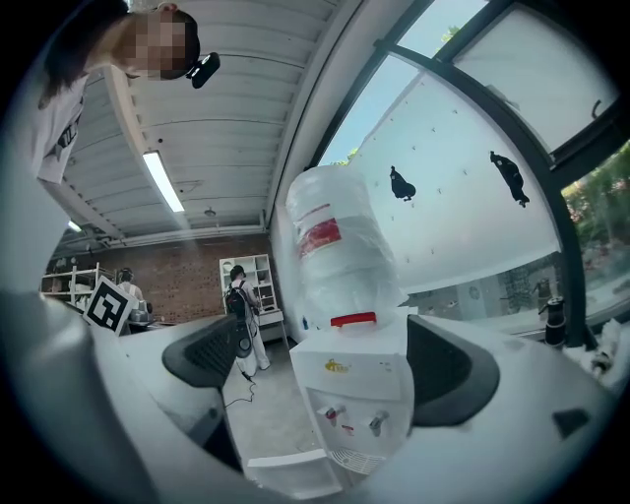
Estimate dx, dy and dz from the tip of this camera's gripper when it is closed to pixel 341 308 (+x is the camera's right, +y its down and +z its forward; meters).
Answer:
(0.062, 0.086, 0.211)

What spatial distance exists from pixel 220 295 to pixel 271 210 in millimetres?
2239

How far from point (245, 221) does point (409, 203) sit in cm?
365.1

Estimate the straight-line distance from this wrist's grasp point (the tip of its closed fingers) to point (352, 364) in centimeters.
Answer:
21.7

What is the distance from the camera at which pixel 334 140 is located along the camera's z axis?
4.765 feet

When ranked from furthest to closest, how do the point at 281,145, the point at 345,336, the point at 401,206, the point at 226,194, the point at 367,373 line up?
the point at 226,194, the point at 281,145, the point at 401,206, the point at 345,336, the point at 367,373

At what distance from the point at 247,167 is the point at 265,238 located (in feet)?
6.439

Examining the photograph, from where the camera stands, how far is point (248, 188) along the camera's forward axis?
2572mm

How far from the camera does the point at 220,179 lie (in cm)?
212.6

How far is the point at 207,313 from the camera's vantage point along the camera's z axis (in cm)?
264.8

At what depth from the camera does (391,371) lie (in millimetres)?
188

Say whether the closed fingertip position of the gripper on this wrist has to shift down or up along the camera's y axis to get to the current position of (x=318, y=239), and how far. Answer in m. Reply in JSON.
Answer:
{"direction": "up", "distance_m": 0.071}

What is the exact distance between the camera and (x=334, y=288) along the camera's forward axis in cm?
32.3

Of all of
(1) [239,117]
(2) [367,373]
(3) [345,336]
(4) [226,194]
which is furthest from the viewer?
(4) [226,194]

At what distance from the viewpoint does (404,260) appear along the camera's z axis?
914 millimetres

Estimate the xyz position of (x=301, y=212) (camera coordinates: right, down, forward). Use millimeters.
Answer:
(-40, -95, 390)

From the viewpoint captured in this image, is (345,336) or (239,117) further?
(239,117)

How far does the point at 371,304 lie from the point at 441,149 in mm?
918

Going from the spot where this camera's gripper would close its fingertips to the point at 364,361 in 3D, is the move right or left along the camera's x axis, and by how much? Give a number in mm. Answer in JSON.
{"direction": "right", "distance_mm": 92}

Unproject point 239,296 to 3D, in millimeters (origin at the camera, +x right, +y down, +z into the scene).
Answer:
(-1027, 662, 1794)

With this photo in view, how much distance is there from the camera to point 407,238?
880 mm

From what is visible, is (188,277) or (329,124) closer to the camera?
(329,124)

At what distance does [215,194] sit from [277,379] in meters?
3.184

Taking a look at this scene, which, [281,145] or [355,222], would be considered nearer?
[355,222]

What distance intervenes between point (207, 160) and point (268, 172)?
1002mm

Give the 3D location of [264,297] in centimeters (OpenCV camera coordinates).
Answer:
(-113.9, 110.1, 303.1)

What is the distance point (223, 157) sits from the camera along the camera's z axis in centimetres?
176.9
